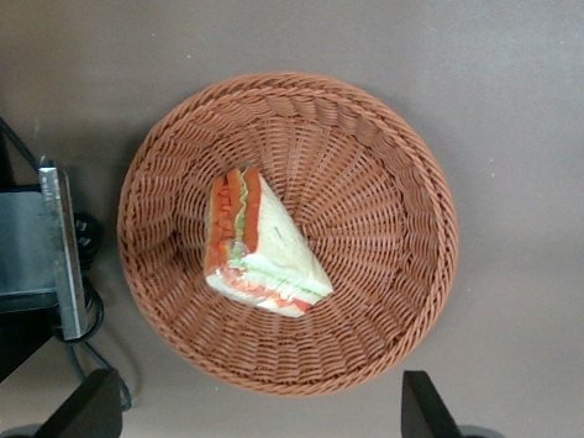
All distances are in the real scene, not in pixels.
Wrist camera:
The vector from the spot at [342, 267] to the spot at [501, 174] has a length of 17 cm.
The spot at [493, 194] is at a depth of 43 cm.
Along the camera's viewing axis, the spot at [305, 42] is 41 cm out.
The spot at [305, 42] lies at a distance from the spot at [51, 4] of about 23 cm.
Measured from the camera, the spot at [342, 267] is 45 cm away.
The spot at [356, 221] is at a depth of 44 cm.
